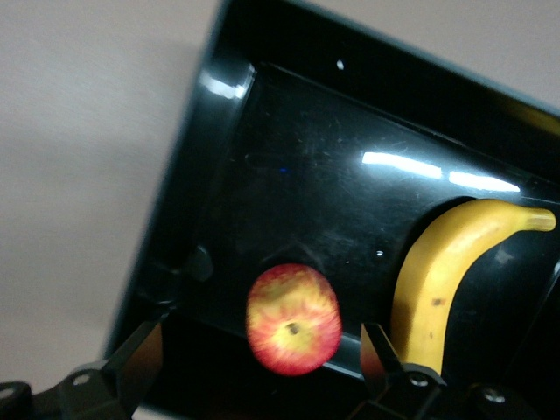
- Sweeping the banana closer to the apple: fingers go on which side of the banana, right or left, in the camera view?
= right
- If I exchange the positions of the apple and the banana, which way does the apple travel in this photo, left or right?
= right
